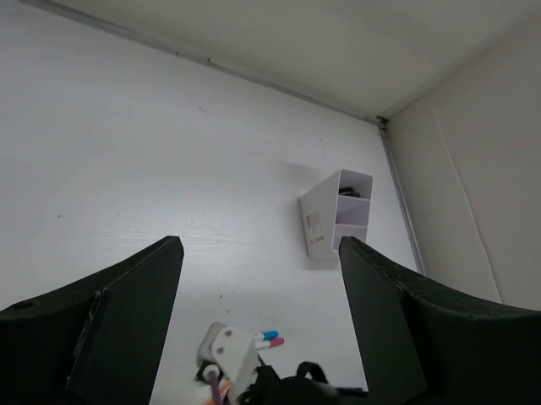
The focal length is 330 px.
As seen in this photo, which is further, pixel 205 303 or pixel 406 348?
pixel 205 303

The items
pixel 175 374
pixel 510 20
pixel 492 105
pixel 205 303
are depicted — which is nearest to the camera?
pixel 175 374

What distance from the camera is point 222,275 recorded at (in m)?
0.558

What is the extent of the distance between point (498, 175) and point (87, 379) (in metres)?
0.927

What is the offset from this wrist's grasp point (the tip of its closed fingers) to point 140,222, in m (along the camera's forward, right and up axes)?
(0.365, -0.200, -0.007)

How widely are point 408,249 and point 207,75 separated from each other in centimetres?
66.0

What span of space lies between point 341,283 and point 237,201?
28.2 centimetres

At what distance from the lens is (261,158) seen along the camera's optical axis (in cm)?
70.3

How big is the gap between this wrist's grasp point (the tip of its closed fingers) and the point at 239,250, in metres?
0.451

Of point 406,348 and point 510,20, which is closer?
point 406,348

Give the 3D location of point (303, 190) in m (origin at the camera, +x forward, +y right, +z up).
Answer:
(0.737, 0.067, 0.038)

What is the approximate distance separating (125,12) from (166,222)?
406 mm

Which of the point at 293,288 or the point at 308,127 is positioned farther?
the point at 308,127

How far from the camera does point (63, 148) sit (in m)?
0.491

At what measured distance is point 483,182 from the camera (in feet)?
2.663

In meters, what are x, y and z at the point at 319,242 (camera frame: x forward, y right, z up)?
(0.650, 0.091, -0.069)

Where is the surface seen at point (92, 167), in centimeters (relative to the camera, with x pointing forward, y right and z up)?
(50.4, -27.7, 6.1)

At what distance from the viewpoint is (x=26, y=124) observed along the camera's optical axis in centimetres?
47.5

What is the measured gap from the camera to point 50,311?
66 mm

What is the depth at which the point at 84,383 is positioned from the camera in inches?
2.89

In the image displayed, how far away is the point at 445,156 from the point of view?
2.958ft

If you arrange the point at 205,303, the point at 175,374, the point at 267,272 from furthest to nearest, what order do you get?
the point at 267,272 > the point at 205,303 > the point at 175,374

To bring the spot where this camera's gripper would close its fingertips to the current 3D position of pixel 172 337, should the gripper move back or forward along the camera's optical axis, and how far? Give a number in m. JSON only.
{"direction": "forward", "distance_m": 0.329}

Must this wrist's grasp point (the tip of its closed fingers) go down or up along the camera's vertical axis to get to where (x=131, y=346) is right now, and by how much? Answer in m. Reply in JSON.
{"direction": "down", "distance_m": 0.025}

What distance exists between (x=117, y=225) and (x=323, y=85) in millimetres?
627

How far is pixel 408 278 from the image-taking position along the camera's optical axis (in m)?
0.093

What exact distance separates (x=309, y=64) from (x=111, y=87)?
45.0 centimetres
